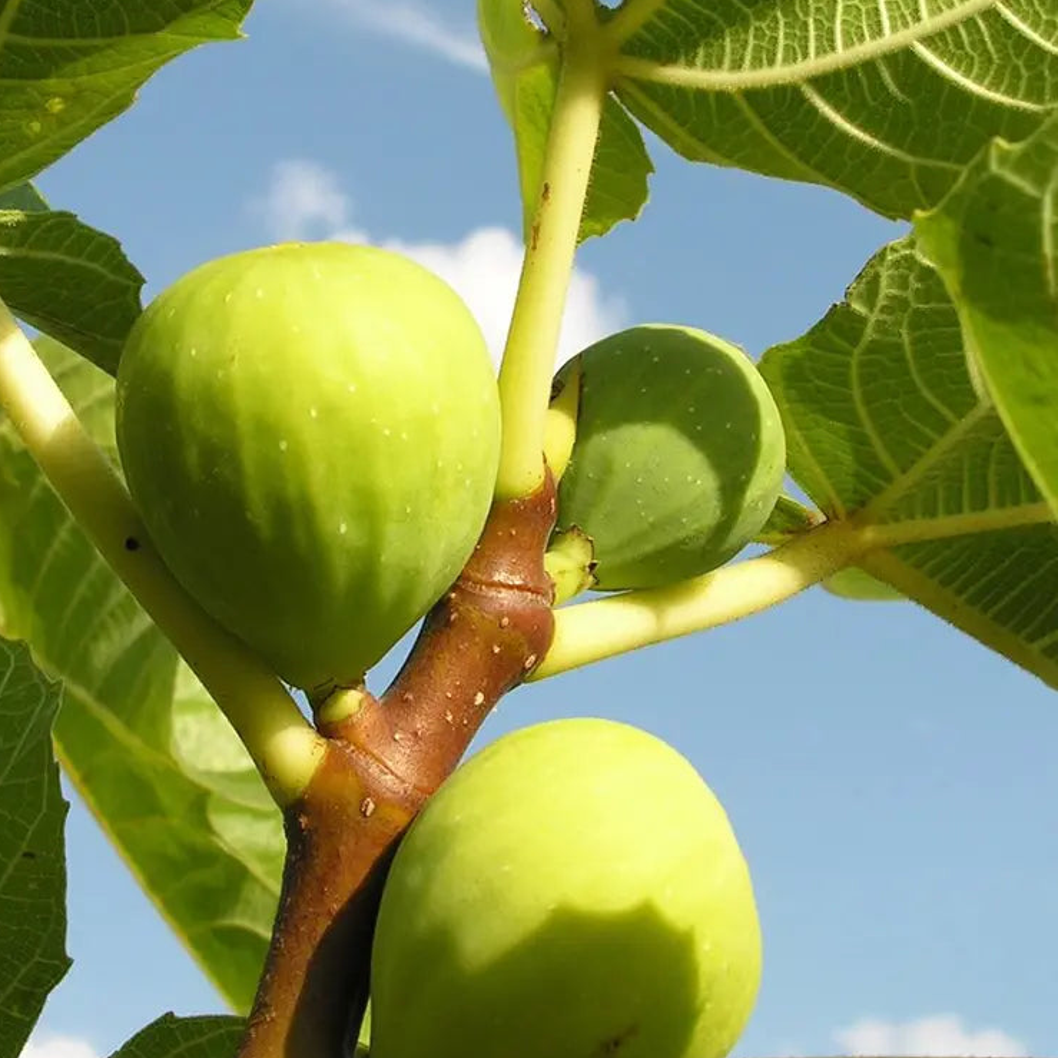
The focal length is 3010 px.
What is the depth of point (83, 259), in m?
0.38
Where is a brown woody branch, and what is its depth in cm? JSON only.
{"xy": [355, 866], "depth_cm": 31.1}
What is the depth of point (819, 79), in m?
0.36
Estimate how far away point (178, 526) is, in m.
0.31
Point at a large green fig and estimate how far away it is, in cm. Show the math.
Location: (311, 448)
Endpoints: (285, 246), (341, 680)
Size in the image = sqrt((341 - 285)**2 + (680 - 246)**2) = 438 px
Actual size ~ 4.5 cm
Distance = focal length * actual size / size in the image = 3010 * 4.5 / 438 = 30.9 cm
